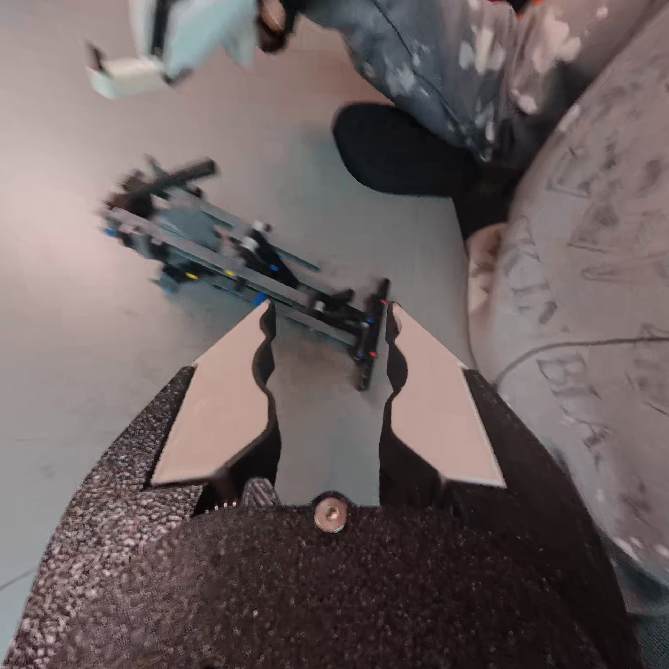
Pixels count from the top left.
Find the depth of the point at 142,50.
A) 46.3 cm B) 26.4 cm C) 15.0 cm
C
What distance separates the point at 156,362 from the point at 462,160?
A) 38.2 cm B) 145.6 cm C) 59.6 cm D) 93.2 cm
A
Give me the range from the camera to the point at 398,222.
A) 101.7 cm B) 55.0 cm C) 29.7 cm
C
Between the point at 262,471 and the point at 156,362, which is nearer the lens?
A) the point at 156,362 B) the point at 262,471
B
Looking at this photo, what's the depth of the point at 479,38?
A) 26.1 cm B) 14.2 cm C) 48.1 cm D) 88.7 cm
A
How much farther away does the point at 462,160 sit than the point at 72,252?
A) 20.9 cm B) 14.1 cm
B
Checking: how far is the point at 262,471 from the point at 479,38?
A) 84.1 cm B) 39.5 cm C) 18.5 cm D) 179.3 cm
B
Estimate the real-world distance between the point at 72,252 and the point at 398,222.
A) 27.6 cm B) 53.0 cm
A
